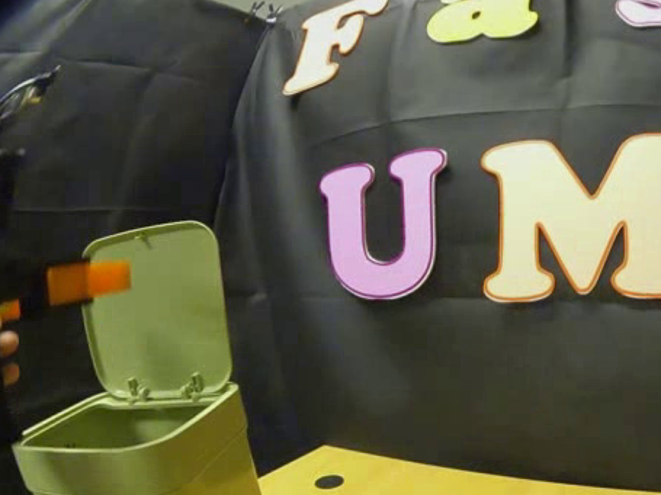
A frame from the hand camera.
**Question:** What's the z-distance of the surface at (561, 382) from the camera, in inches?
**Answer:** 26.0 inches.

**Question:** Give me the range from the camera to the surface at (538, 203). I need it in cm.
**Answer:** 72.7 centimetres.

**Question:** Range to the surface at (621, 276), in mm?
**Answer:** 623 millimetres.

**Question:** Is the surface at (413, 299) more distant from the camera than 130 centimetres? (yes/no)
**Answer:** No.

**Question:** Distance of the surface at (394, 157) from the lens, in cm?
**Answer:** 92.7 centimetres.

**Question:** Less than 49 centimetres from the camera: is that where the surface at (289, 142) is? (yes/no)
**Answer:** No.

